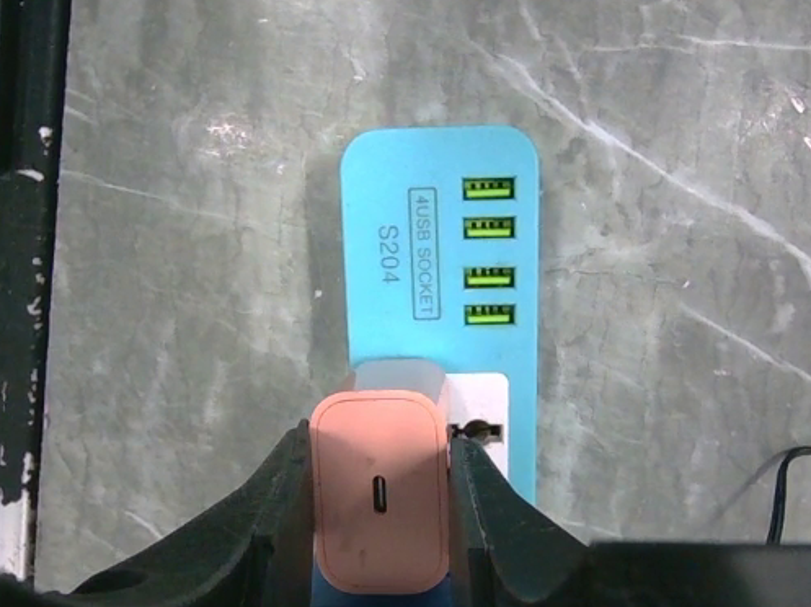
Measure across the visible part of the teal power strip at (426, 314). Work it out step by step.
Actual size ≈ 4.8 cm
Edges: (348, 314), (537, 314)
Size in pixels = 537 - 348 = 189 px
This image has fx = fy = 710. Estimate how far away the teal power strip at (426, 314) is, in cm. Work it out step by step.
Distance from the camera = focal length · actual size / size in pixels = 710 · 4.8 / 189 = 18.0 cm
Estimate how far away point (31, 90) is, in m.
0.20
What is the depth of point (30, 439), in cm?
22.7
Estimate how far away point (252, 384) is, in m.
0.22
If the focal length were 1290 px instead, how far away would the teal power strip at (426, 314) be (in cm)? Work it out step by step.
Distance from the camera = focal length · actual size / size in pixels = 1290 · 4.8 / 189 = 32.8 cm
